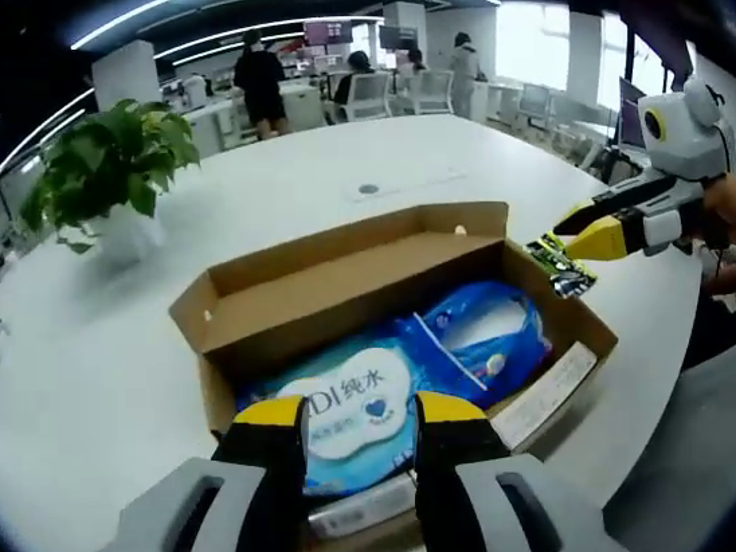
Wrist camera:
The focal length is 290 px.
Between the spot at pixel (349, 118) and the spot at pixel (314, 422), the one lying at greater depth is the spot at pixel (349, 118).
In the comparison between the spot at pixel (168, 344) and the spot at pixel (511, 216), the closer to the camera is the spot at pixel (168, 344).
Seen from the camera, the spot at pixel (598, 253) lies at a depth of 0.155m.
Seen from the camera, the spot at pixel (269, 51) lies at a depth of 1.905m.
The distance separating the spot at pixel (476, 227) and the spot at pixel (269, 51) is roughly 2.778m.
The estimated depth of the spot at pixel (476, 227) from the camera is 0.305m.
Measured point to point, the spot at pixel (314, 422) and the spot at pixel (349, 118) are 2.722m apart.
